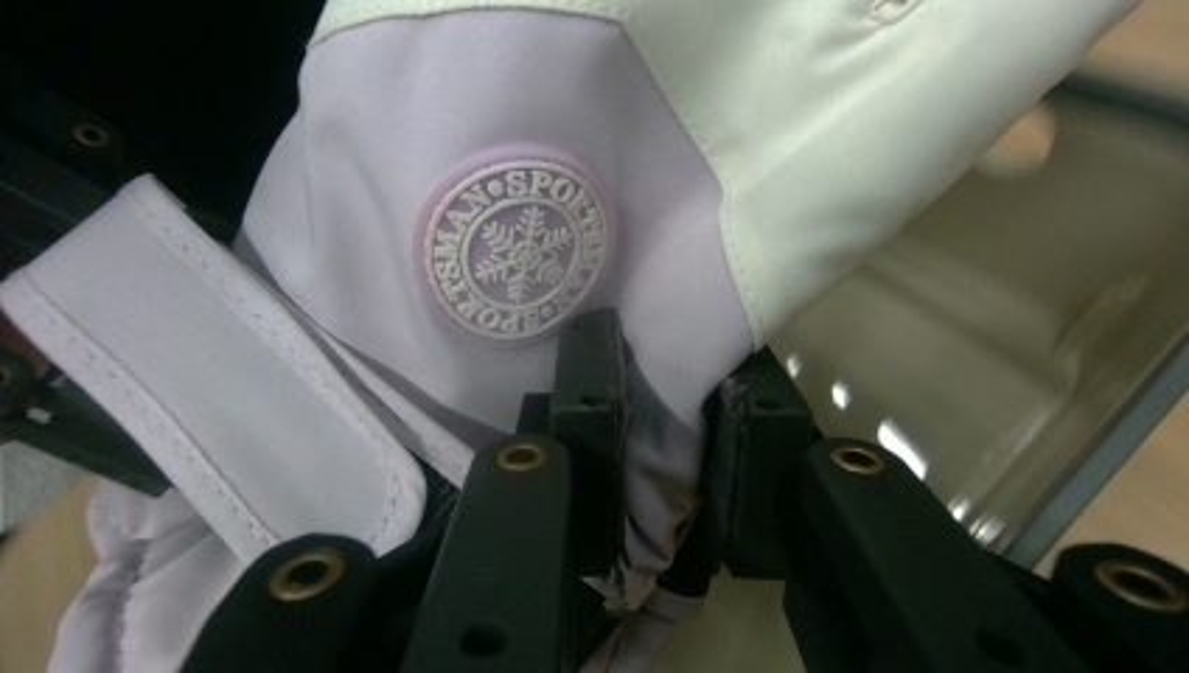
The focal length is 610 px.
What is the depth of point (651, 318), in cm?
9.0
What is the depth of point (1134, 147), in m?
0.154
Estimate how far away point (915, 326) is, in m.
0.224
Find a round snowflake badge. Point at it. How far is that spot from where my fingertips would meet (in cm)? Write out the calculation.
Where the fingertips would meet: at (641, 371), depth ≈ 11.2 cm
Round snowflake badge: at (522, 256), depth ≈ 8.6 cm
Ahead = object depth - fingertip depth = 8.6 - 11.2 = -2.6 cm
Right of the fingertips ≈ -1.9 cm
Down from the fingertips ≈ -1.8 cm
Total distance = √(ahead² + right² + down²) = √((-2.6)² + (-1.9)² + (-1.8)²) = 3.7 cm
